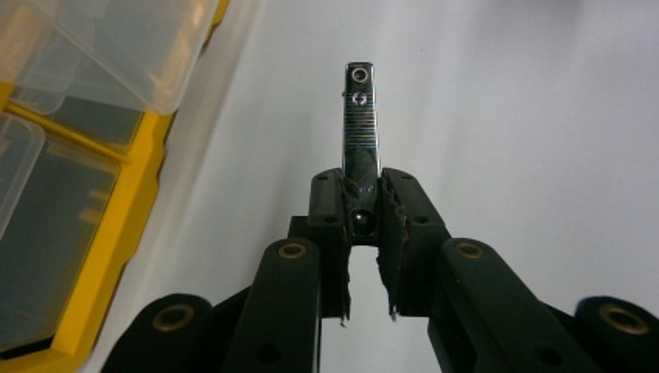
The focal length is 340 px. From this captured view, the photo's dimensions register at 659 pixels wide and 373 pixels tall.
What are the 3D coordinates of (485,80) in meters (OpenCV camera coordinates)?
(0.113, -0.077, 0.242)

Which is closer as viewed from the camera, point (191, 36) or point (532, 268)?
point (532, 268)

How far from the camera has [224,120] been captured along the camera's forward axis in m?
0.25

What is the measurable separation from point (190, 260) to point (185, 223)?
0.03 metres

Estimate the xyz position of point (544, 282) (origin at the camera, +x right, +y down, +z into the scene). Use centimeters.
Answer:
(13.4, 5.9, 20.8)

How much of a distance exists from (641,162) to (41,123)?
34.8 centimetres

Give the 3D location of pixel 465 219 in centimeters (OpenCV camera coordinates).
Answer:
(8.9, 2.2, 22.1)

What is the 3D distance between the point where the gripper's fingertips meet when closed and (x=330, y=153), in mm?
130

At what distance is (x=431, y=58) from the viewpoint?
250 mm

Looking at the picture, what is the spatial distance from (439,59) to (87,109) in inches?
9.09

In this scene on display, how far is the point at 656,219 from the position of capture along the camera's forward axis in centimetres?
21.1

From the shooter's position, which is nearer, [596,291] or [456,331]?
[456,331]

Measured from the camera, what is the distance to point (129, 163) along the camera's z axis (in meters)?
0.22

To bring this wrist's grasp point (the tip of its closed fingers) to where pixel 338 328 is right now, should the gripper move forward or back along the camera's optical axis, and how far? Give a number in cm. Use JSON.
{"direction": "forward", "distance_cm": 9.8}

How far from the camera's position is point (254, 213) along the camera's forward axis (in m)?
0.23

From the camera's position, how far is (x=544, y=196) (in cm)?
22.0

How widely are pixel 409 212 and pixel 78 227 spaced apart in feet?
0.69

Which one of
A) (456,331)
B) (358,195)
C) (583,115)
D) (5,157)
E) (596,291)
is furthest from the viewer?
(583,115)

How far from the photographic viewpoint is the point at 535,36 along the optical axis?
0.810 ft

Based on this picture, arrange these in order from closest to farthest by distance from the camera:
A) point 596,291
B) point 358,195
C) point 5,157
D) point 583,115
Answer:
1. point 358,195
2. point 5,157
3. point 596,291
4. point 583,115

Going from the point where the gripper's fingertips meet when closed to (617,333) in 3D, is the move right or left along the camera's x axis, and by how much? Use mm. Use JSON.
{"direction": "right", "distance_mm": 35}

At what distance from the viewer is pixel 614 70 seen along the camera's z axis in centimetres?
23.6

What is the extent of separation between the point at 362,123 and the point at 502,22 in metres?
0.22

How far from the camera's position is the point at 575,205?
8.54 inches

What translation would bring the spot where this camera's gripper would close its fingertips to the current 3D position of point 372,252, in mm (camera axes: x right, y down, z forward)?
(18, 35, 107)

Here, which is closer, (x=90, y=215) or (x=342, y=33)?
(x=90, y=215)

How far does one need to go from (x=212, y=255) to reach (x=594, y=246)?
9.74 inches
